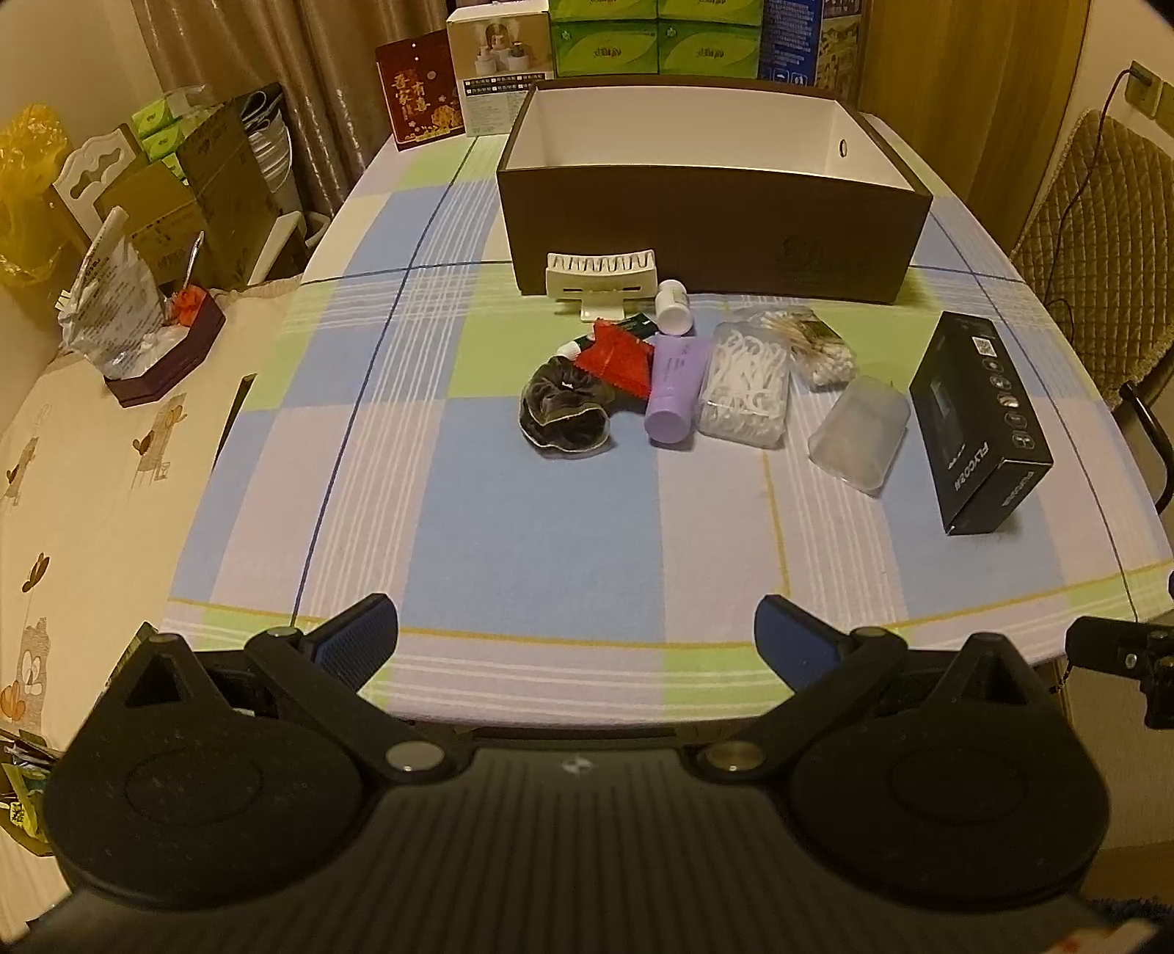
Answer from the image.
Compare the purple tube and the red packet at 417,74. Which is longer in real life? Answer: The red packet
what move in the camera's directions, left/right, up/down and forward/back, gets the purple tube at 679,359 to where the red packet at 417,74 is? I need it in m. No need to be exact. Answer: Left 0.28 m, up 0.44 m and forward 0.20 m
